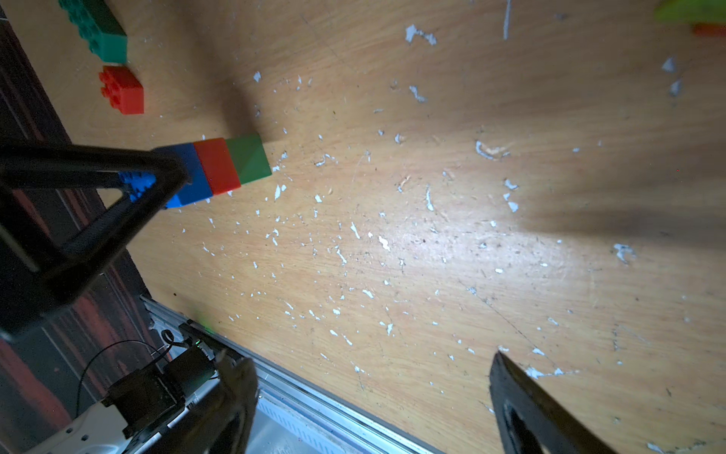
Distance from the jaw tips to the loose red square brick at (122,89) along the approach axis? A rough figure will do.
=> ~9 inches.
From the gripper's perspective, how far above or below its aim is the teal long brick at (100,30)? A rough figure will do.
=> Up by 5 inches.
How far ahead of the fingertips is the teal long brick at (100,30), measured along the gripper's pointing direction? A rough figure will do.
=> ~9 inches.
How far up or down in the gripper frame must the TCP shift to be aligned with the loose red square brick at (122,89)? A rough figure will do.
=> Up by 3 inches.
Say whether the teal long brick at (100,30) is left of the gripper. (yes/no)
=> Yes.
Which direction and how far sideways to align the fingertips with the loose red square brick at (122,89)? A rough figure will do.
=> Left by 10 inches.
